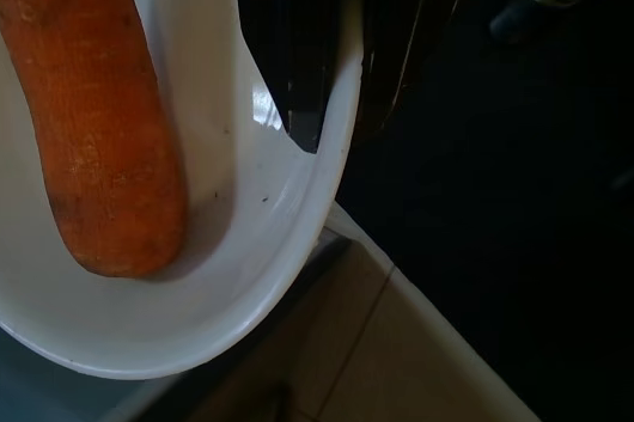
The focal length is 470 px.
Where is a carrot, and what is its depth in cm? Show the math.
Location: (85, 103)
Endpoints: (27, 101), (152, 64)
Span in the image = √((152 − 27)² + (101 − 64)²) = 130 px
Real span ≈ 3.2 cm
Depth = focal length × real span ÷ span in the image = 470 × 3.2 ÷ 130 = 11.6 cm
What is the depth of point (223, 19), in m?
0.131
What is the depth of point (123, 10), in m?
0.115
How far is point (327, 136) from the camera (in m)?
0.072
